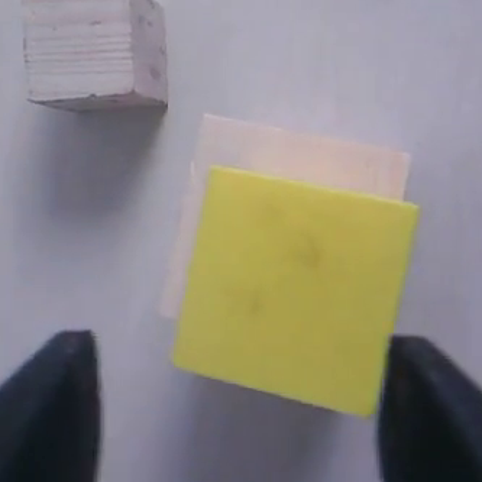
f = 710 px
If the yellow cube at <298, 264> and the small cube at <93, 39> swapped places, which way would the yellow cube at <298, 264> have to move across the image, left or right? Left
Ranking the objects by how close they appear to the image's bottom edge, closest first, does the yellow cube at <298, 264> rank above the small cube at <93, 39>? Yes
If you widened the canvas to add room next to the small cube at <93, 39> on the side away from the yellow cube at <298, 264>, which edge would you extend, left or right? Left
